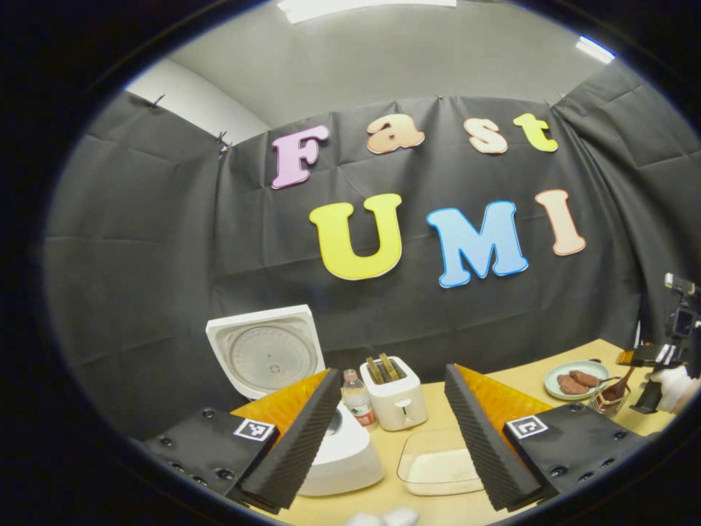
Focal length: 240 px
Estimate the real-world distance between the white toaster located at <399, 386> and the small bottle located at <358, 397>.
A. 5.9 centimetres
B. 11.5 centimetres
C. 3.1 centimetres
B. 11.5 centimetres

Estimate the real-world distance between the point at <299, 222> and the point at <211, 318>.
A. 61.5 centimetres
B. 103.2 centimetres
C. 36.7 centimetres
A. 61.5 centimetres

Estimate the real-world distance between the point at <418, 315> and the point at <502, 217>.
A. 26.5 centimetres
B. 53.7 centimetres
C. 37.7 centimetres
B. 53.7 centimetres

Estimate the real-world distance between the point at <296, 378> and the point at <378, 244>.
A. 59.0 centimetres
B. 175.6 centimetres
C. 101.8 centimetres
A. 59.0 centimetres

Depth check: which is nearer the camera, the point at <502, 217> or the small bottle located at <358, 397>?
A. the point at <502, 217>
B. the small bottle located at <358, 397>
B. the small bottle located at <358, 397>

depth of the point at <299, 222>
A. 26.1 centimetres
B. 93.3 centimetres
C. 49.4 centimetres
B. 93.3 centimetres

